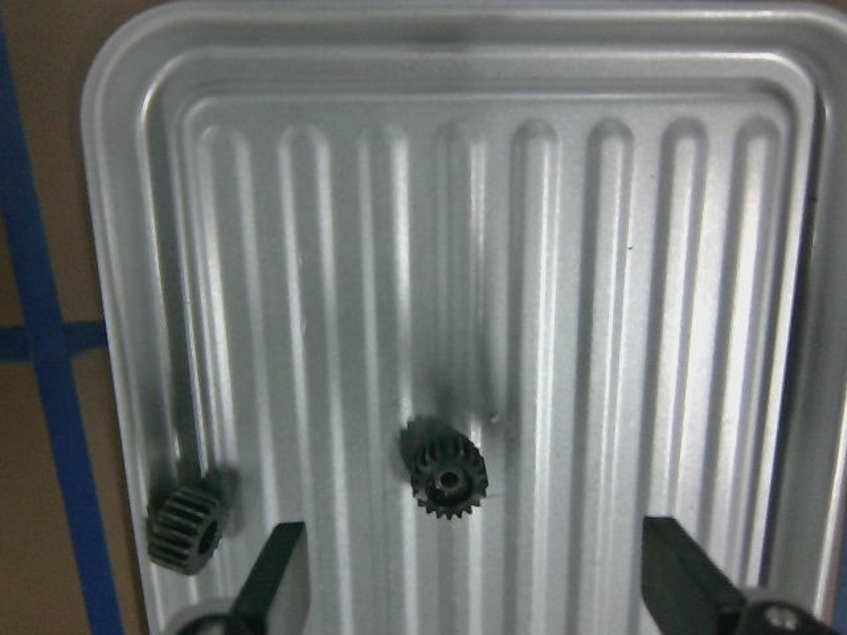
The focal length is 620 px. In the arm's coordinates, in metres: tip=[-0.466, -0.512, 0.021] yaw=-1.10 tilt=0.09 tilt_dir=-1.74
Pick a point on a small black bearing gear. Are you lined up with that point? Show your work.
Small black bearing gear: at (445, 463)
Spot straight below the gripper: (465, 517)
Error right in the image ≈ -0.005 m
Error up in the image ≈ 0.016 m
Image right, in the arm's axes = (cos(yaw), sin(yaw)) = (cos(-1.10), sin(-1.10)) = (0.454, -0.891)
Image up, in the arm's axes = (-sin(yaw), cos(yaw)) = (0.891, 0.454)
Move = error right * image right + error up * image up = -0.005 * (0.454, -0.891) + 0.016 * (0.891, 0.454) = (0.012, 0.012) m
Target = tip + move = (-0.466, -0.512) + (0.012, 0.012) = (-0.454, -0.500) m
Distance to move = sqrt(0.012^2 + 0.012^2) = 0.017 m
Lined up (within 0.02 m)? 0.017 < 0.02, so yes
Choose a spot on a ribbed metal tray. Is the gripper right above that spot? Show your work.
Ribbed metal tray: at (551, 228)
Spot straight below the gripper: (465, 517)
Error right in the image ≈ 0.026 m
Error up in the image ≈ 0.079 m
Image right, in the arm's axes = (cos(yaw), sin(yaw)) = (cos(-1.10), sin(-1.10)) = (0.454, -0.891)
Image up, in the arm's axes = (-sin(yaw), cos(yaw)) = (0.891, 0.454)
Move = error right * image right + error up * image up = 0.026 * (0.454, -0.891) + 0.079 * (0.891, 0.454) = (0.082, 0.013) m
Target = tip + move = (-0.466, -0.512) + (0.082, 0.013) = (-0.384, -0.499) m
Distance to move = sqrt(0.082^2 + 0.013^2) = 0.083 m
Lined up (within 0.02 m)? 0.083 >= 0.02, so no
